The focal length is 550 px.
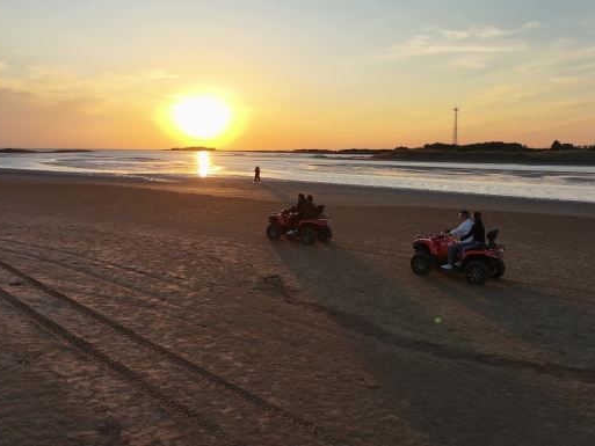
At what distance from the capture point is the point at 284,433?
5294 mm

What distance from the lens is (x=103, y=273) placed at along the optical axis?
11831 millimetres

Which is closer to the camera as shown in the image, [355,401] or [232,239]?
[355,401]

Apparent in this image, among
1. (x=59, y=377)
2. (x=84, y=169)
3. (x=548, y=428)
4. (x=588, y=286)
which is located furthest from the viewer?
(x=84, y=169)

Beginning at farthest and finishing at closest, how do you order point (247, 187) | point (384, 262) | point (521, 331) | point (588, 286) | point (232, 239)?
point (247, 187), point (232, 239), point (384, 262), point (588, 286), point (521, 331)

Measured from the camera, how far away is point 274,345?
7.71 metres

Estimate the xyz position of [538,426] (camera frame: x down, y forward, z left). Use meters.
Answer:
(2.08, 5.44, -2.45)

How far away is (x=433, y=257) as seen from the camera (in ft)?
40.1

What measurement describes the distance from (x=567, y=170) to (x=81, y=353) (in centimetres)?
7267

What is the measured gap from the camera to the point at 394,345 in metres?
7.75

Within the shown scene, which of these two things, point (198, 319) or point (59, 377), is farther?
point (198, 319)

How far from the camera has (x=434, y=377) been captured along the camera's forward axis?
21.9 feet

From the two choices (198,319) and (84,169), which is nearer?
(198,319)

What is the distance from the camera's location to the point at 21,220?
65.3 ft

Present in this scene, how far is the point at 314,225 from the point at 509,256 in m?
5.55

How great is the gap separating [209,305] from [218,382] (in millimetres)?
3371

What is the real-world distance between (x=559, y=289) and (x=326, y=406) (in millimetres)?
7340

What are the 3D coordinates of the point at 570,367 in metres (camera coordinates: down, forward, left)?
(1.90, 6.99, -3.57)

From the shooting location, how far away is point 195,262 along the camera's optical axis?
522 inches

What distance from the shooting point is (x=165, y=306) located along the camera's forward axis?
31.3 ft

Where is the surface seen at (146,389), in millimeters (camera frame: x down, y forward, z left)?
(1870, 6210, 1683)

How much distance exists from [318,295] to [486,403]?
189 inches

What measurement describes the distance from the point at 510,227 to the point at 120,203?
17.7m
